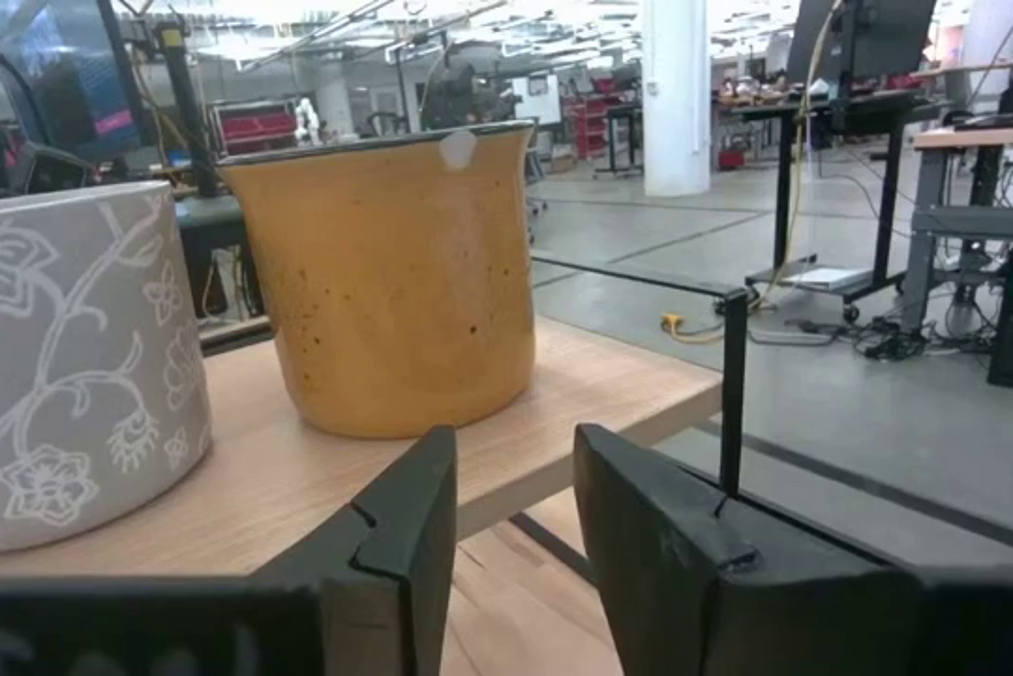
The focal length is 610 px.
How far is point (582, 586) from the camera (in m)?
0.333
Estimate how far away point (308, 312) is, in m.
0.198
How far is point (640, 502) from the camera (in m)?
0.075
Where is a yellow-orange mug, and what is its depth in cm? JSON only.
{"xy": [389, 282], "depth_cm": 18.8}
